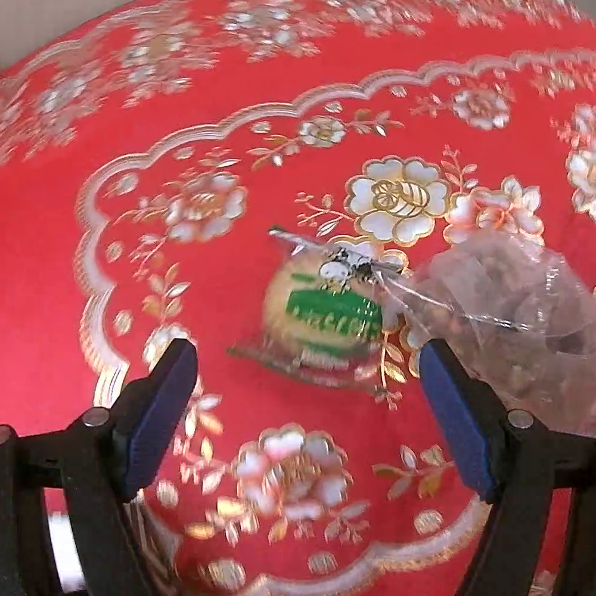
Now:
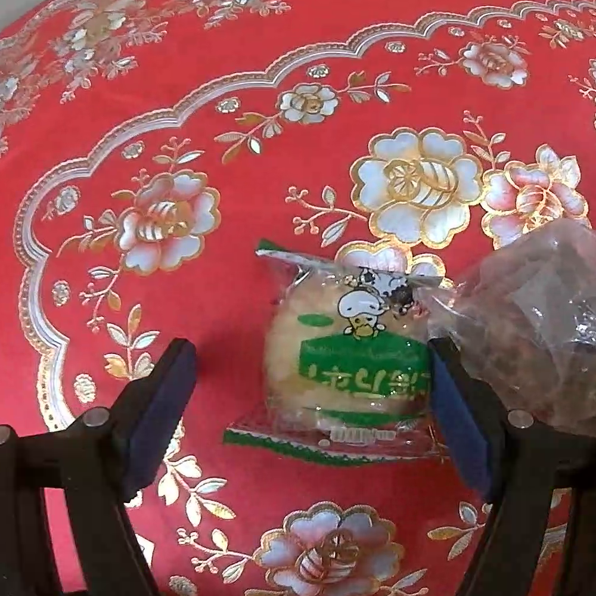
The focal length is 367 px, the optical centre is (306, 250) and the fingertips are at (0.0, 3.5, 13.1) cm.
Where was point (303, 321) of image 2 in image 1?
[294, 278]
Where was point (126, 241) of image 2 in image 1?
[172, 218]
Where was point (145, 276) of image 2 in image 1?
[184, 244]
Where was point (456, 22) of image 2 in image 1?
[454, 71]
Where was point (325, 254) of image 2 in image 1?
[318, 241]
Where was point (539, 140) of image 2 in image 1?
[507, 172]
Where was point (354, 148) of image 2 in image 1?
[351, 168]
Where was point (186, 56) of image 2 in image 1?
[231, 83]
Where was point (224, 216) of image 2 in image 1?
[248, 208]
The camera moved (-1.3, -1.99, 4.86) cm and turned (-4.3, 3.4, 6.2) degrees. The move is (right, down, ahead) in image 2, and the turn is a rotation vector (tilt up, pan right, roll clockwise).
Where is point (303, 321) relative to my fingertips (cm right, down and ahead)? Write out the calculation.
Match in image 1: (294, 278)
Lens distortion: small
Corrected for the turn = (294, 278) rotated by (4.3, -3.4, -6.2) degrees = (274, 253)
Parallax in y = 253 - 321 = -68 px
Pixels from centre = 253 - 250 = 3 px
Depth = (focal length * move down - pixels from centre * move ahead) / parallax = (367 * (-1.99) - 3 * 4.86) / (-68) = (-730.33 - 14.58) / (-68) = -744.91 / (-68) = 11.0 cm
Right of the camera = (x - centre x) * depth / focal length = (303 - 306) * 11.0 / 367 = -0.1 cm
Down from the camera = (y - centre y) * depth / focal length = (321 - 250) * 11.0 / 367 = 2.1 cm
Offset = (right, down, depth) - fingertips = (-0.1, 2.1, 11.0) - (0.0, 3.5, 13.1) = (-0.1, -1.4, -2.1) cm
If I closed now, would that point be between the fingertips? no
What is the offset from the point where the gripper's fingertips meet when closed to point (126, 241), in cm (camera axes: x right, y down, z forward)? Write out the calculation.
Match in image 1: (172, 218)
Lens distortion: noticeable, but triangulation still works here
Corrected for the turn = (172, 218) rotated by (4.3, -3.4, -6.2) degrees = (141, 205)
Parallax in y = 205 - 241 = -36 px
Pixels from centre = 205 - 250 = -45 px
Depth = (focal length * move down - pixels from centre * move ahead) / parallax = (367 * (-1.99) - (-45) * 4.86) / (-36) = (-730.33 - (-218.7)) / (-36) = -511.63 / (-36) = 14.2 cm
Right of the camera ~ -7.6 cm
Down from the camera ~ -0.4 cm
Offset = (right, down, depth) - fingertips = (-7.6, -0.4, 14.2) - (0.0, 3.5, 13.1) = (-7.6, -3.9, 1.1) cm
If I closed now, would that point be between the fingertips? no
